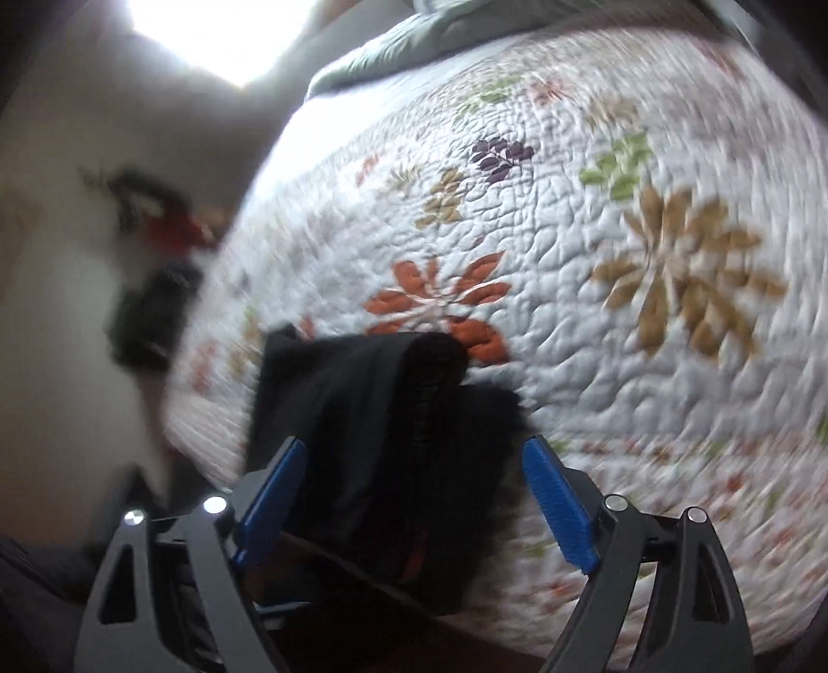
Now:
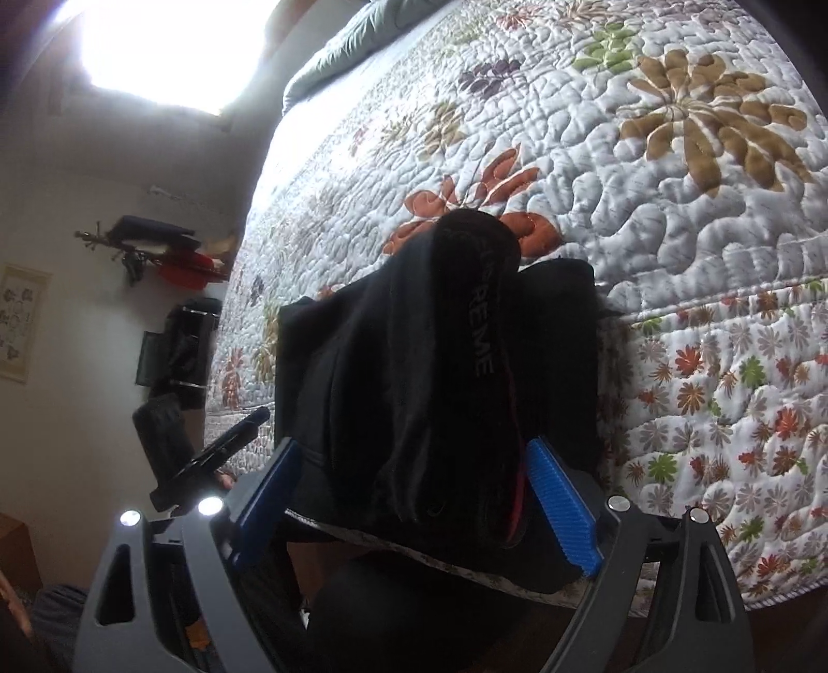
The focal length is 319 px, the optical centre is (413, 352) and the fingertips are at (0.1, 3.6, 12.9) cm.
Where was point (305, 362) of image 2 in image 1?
[279, 387]
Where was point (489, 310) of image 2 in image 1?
[430, 411]
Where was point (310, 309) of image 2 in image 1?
[295, 348]
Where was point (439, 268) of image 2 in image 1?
[405, 369]
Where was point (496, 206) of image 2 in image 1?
[465, 308]
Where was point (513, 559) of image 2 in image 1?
[413, 588]
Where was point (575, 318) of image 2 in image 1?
[492, 434]
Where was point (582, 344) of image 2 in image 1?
[495, 451]
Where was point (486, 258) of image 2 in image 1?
[442, 362]
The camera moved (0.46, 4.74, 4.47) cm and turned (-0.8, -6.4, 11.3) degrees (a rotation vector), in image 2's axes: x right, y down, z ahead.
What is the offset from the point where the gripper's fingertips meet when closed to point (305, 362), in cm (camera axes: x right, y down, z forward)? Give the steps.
In image 1: (279, 387)
Lens distortion: too large to triangulate
Estimated depth ≈ 28.1 cm
Right of the camera ≈ -9.9 cm
Down from the camera ≈ 0.9 cm
Offset = (right, down, depth) - fingertips = (-9.9, 0.9, 28.1) - (0.1, 3.6, 12.9) = (-10.0, -2.7, 15.2) cm
If I closed now, would that point be between the fingertips? no
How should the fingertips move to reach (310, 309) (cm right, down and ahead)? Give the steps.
In image 1: (295, 348)
Lens distortion: small
With the camera's turn undone = (295, 348) rotated by (0.8, 6.4, -11.3) degrees = (335, 363)
Disparity in y = 363 - 309 = 54 px
Pixels from centre = 363 - 352 = 11 px
Depth = (focal length * move down - pixels from centre * move ahead) / disparity = (319 * 4.74 - 11 * 4.47) / 54 = (1512.06 - 49.17) / 54 = 1462.89 / 54 = 27.1 cm
Right of the camera ≈ -9.1 cm
Down from the camera ≈ -3.8 cm
Offset = (right, down, depth) - fingertips = (-9.1, -3.8, 27.1) - (0.1, 3.6, 12.9) = (-9.2, -7.4, 14.2) cm
If I closed now, would that point be between the fingertips? no
